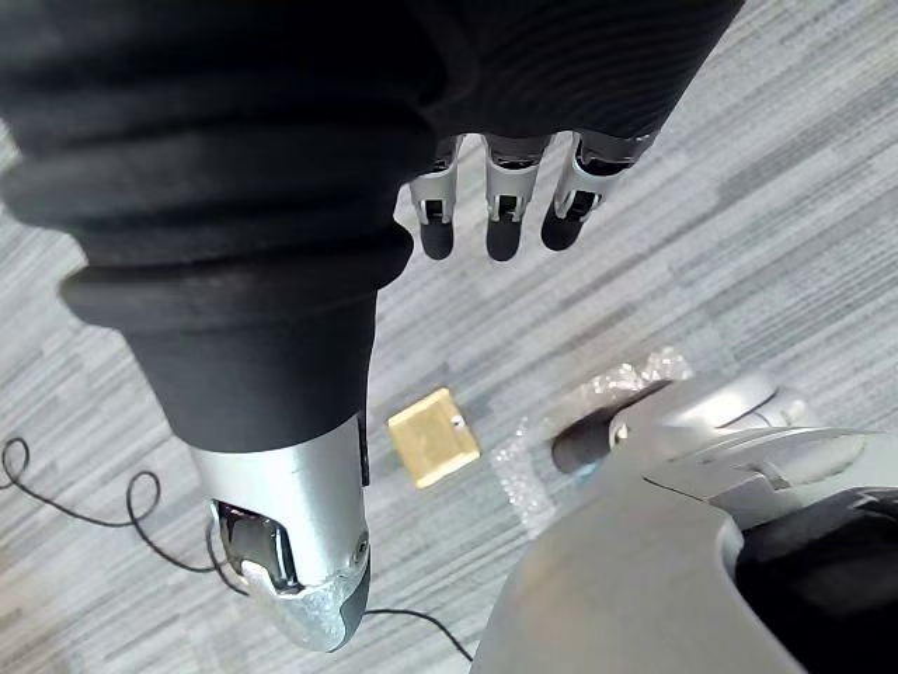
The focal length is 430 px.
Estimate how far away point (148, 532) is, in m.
0.782
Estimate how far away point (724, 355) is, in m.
0.546
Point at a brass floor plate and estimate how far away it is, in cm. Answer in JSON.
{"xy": [434, 437], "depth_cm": 65.3}
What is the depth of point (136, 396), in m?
0.830
